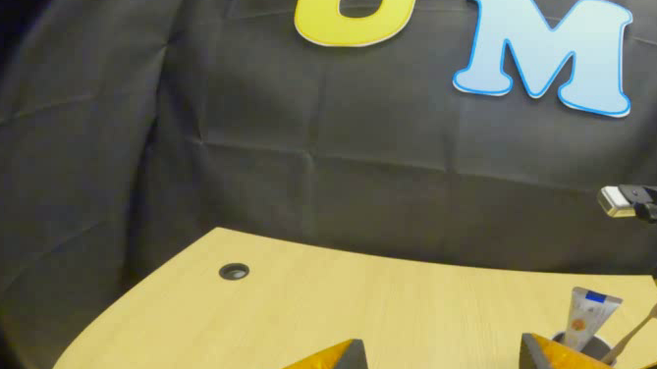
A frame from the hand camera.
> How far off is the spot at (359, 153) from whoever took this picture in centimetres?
74.6
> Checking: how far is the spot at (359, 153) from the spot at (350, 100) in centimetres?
14.8
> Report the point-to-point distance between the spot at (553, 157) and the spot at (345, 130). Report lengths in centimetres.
50.1
